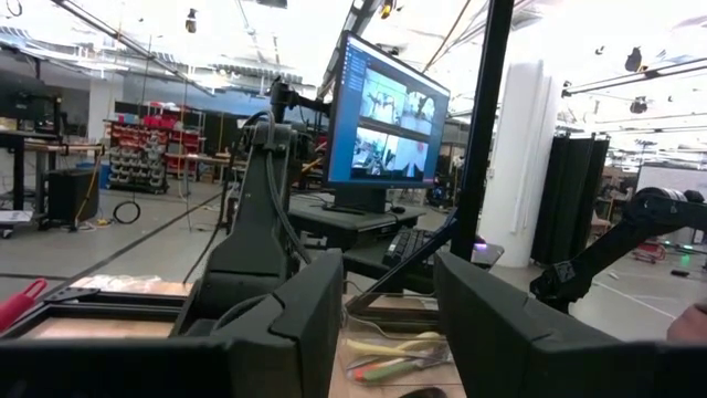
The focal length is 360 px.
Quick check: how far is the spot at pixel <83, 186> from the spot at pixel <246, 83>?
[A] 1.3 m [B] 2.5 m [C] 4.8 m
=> B
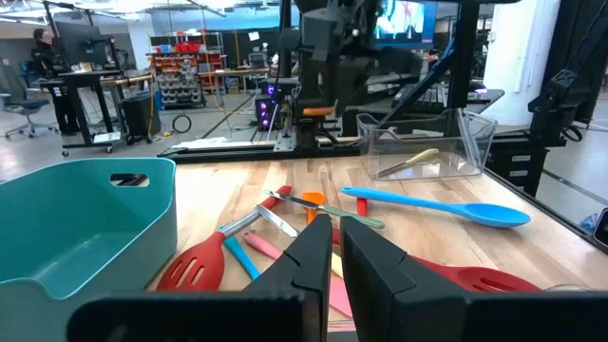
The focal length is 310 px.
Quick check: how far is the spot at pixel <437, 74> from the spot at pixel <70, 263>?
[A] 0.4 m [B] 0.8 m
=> B
